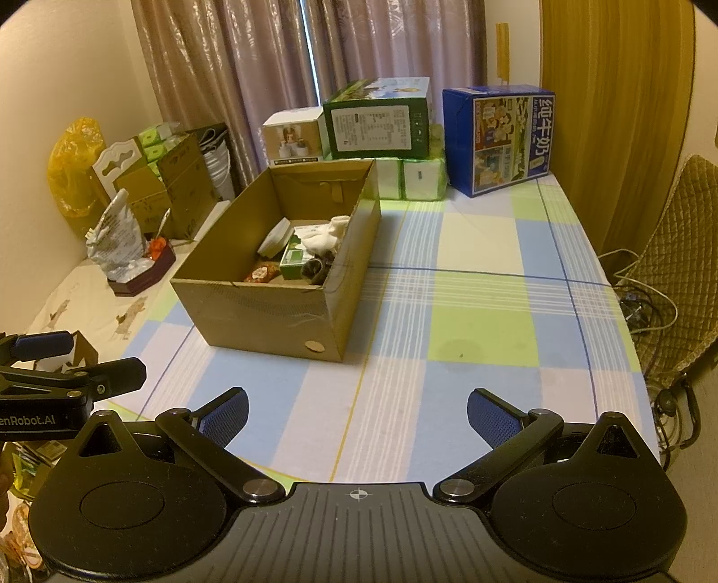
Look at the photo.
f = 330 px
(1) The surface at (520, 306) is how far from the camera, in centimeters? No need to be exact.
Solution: 45 centimeters.
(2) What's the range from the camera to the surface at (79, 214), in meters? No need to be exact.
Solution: 1.16 meters.
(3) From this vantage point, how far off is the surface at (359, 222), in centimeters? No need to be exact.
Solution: 46 centimeters.
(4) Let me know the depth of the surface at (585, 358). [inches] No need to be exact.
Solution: 15 inches.
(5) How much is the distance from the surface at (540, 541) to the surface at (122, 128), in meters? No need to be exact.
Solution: 2.23 meters.
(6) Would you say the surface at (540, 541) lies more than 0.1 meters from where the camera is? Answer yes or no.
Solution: No.
